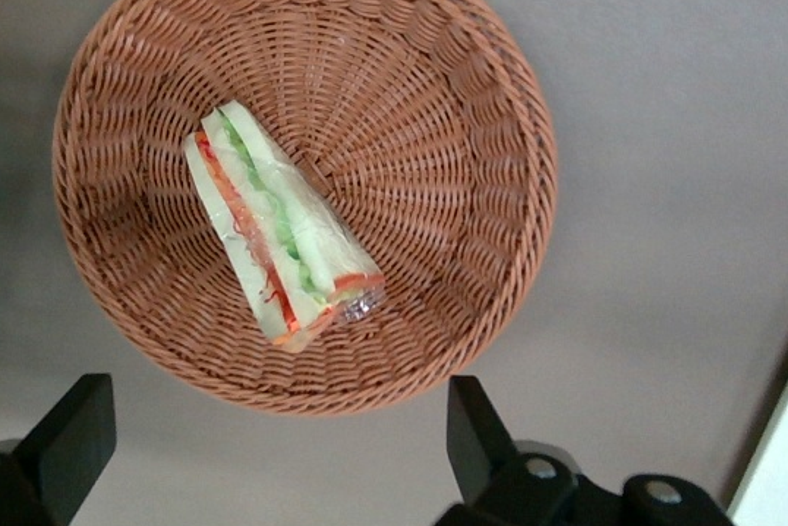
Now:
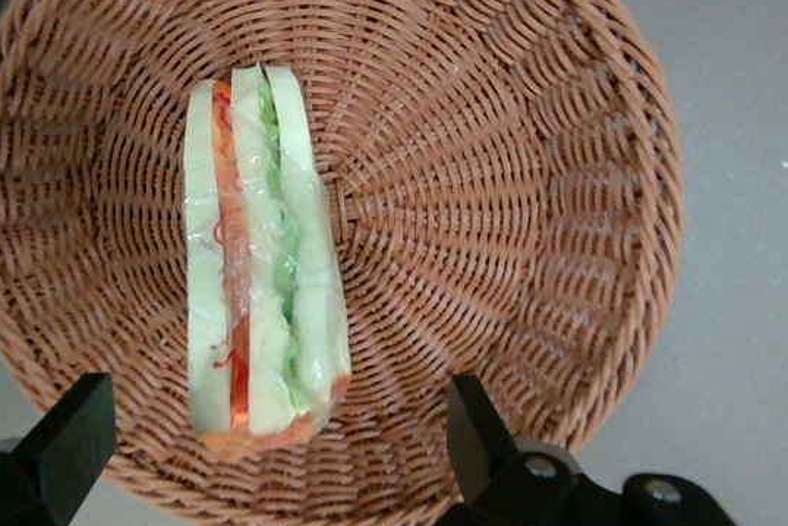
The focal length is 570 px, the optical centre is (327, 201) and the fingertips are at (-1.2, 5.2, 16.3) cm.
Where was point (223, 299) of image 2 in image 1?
[255, 264]
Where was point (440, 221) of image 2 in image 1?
[396, 171]
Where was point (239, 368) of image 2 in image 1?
[282, 297]
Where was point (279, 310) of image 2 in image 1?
[287, 254]
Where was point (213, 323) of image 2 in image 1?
[254, 279]
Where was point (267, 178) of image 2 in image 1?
[250, 179]
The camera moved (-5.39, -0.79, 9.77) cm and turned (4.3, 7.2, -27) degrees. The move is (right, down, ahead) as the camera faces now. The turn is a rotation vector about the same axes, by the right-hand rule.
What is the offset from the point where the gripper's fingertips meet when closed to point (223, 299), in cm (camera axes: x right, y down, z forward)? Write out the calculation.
Same point in image 1: (255, 264)
Lens distortion: small
Corrected for the turn = (255, 264) rotated by (-4.3, -7.2, 27) degrees = (150, 250)
Shift in x = 150 - 223 = -73 px
Pixels from centre = 150 - 327 = -177 px
Depth = (focal length * move right - pixels from centre * move ahead) / shift = (570 * (-5.39) - (-177) * 9.77) / (-73) = (-3072.3 - (-1729.29)) / (-73) = -1343.01 / (-73) = 18.4 cm
Right of the camera = (x - centre x) * depth / focal length = (223 - 327) * 18.4 / 570 = -3.4 cm
Down from the camera = (y - centre y) * depth / focal length = (299 - 201) * 18.4 / 570 = 3.2 cm
Offset = (right, down, depth) - fingertips = (-3.4, 3.2, 18.4) - (-1.2, 5.2, 16.3) = (-2.2, -2.0, 2.1) cm
Would the fingertips close on that exact spot? no
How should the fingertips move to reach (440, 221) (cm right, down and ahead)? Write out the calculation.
Same point in image 1: (396, 171)
Lens distortion: small
Corrected for the turn = (396, 171) rotated by (-4.3, -7.2, 27) degrees = (323, 230)
Shift in x = 323 - 440 = -117 px
Pixels from centre = 323 - 327 = -4 px
Depth = (focal length * move right - pixels from centre * move ahead) / shift = (570 * (-5.39) - (-4) * 9.77) / (-117) = (-3072.3 - (-39.08)) / (-117) = -3033.22 / (-117) = 25.9 cm
Right of the camera = (x - centre x) * depth / focal length = (440 - 327) * 25.9 / 570 = 5.1 cm
Down from the camera = (y - centre y) * depth / focal length = (221 - 201) * 25.9 / 570 = 0.9 cm
Offset = (right, down, depth) - fingertips = (5.1, 0.9, 25.9) - (-1.2, 5.2, 16.3) = (6.3, -4.3, 9.6) cm
Would the fingertips close on that exact spot? no
